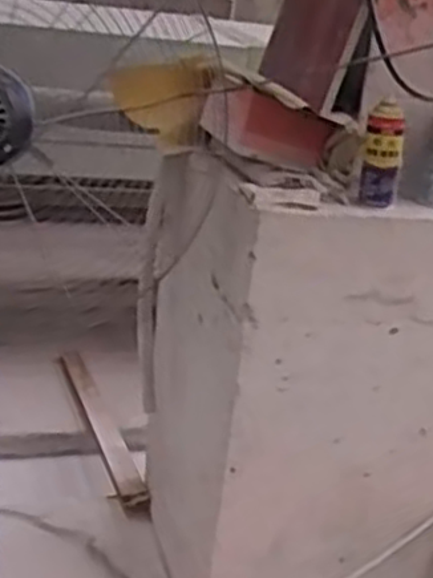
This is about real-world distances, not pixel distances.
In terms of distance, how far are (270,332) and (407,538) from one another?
1.889ft

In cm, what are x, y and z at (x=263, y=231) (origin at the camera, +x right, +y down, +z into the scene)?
(7.6, -9.0, 139.7)

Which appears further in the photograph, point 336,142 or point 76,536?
point 76,536

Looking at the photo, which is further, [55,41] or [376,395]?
[55,41]

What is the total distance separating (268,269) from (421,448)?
499 mm

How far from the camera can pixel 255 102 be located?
4.769 ft

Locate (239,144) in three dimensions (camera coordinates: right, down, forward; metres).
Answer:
(0.042, -0.245, 1.517)

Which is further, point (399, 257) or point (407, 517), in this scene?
point (407, 517)

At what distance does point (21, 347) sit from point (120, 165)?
0.677 meters

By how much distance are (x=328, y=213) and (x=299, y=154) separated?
6.00 inches

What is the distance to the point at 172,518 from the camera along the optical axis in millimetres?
2000

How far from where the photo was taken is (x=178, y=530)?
1.931 metres

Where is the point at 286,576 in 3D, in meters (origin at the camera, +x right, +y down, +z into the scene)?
(0.130, 0.541, 1.595)

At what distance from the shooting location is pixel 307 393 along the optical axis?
4.973 feet

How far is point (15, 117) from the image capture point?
3.986 feet

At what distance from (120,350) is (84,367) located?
0.403 ft

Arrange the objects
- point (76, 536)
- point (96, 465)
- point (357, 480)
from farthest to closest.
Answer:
point (96, 465) → point (76, 536) → point (357, 480)

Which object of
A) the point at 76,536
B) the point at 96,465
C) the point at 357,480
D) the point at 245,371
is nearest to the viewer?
the point at 245,371

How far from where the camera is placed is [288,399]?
150.9cm

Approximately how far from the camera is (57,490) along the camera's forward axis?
2.216m

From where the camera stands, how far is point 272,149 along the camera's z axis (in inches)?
60.58

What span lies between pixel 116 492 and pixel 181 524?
28.3 centimetres

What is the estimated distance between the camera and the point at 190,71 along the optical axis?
1698 mm
